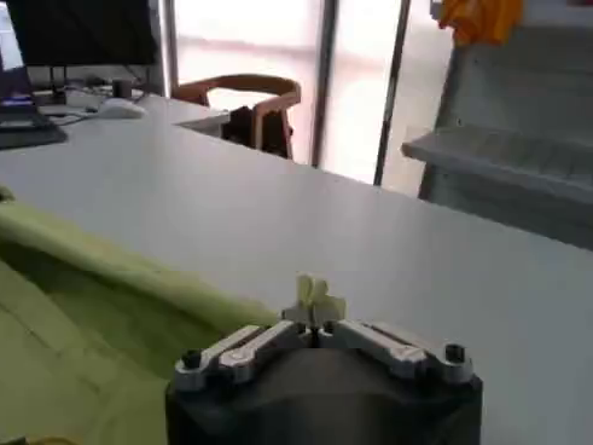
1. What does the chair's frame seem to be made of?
The chair's frame seems to be made of wood.
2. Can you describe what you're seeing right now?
I see my gripper over a pale tabletop with green fabric on the left, and behind it a laptop, a dark monitor, a chair, bright windows and a grey shelf.
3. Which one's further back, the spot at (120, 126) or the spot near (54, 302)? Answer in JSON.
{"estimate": "spot at (120, 126)"}
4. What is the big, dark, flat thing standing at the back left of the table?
It's a computer monitor.
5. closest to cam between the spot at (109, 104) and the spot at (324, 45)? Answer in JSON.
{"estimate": "spot at (109, 104)"}
